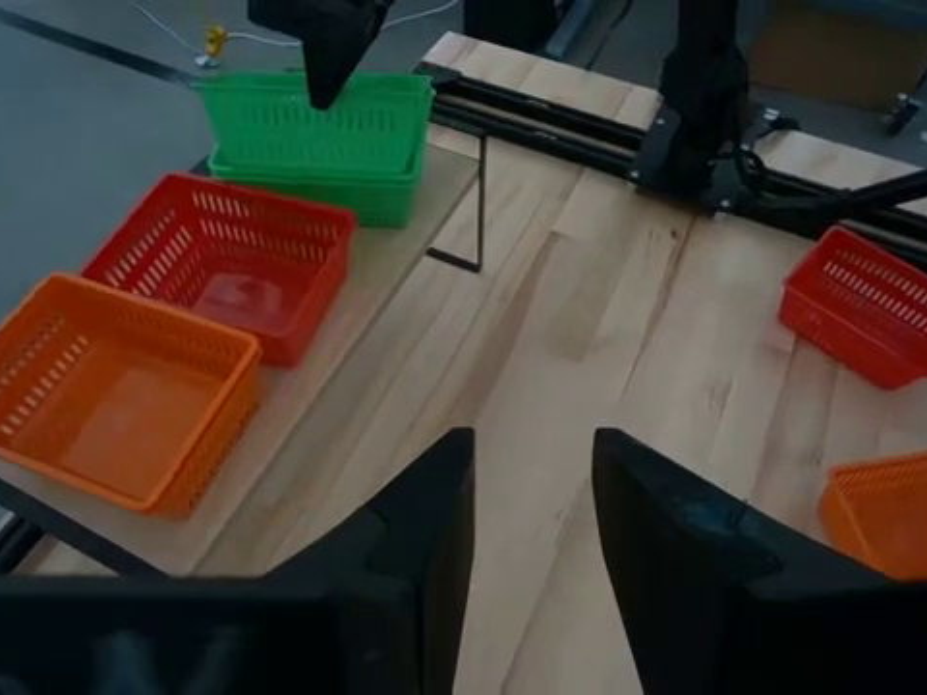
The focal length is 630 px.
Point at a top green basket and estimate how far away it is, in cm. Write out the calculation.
Location: (279, 136)
Opposite edges: (210, 121), (425, 125)
Apparent size = √((425 − 210)² + (125 − 121)²) = 215 px
Physical size ≈ 15.6 cm
Distance from the camera = focal length × physical size / apparent size = 630 × 15.6 / 215 = 45.7 cm
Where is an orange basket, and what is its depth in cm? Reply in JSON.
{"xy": [103, 394], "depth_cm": 41.2}
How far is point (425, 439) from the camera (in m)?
0.562
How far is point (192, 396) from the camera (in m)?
0.414
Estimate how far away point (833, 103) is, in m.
2.268
